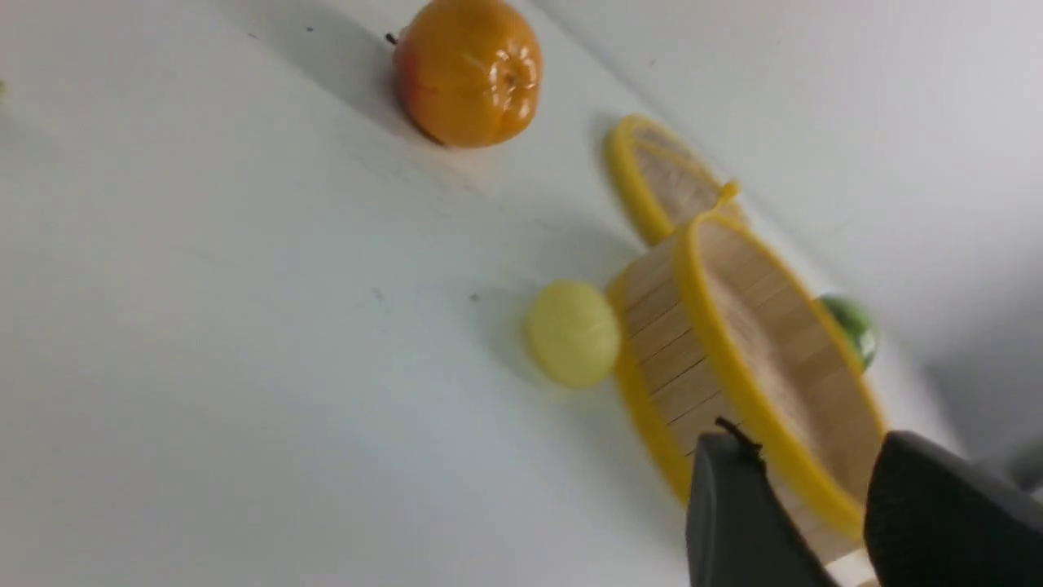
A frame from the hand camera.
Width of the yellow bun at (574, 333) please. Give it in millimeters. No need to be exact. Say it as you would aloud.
forty-five millimetres
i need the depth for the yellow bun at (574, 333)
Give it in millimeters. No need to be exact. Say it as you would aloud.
three hundred forty-three millimetres
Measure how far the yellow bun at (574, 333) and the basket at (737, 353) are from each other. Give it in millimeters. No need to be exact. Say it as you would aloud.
eighty-eight millimetres
